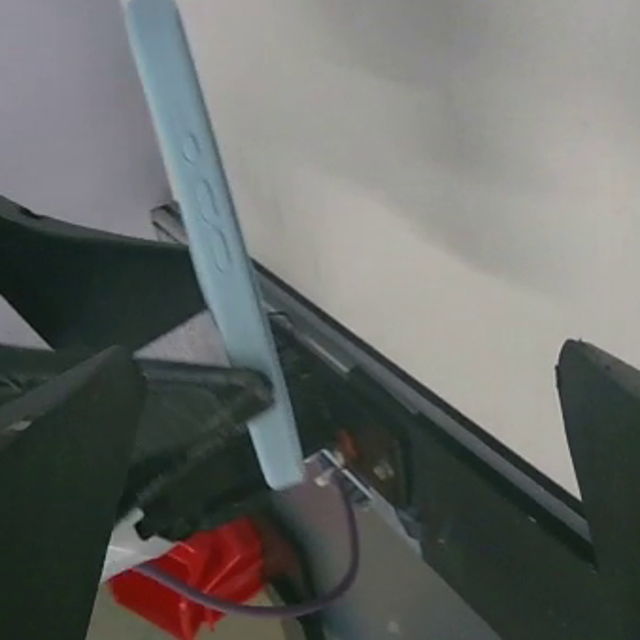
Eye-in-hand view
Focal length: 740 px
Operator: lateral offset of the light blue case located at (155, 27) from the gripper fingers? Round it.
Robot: 2 inches to the left
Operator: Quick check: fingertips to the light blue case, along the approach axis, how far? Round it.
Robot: 3 inches
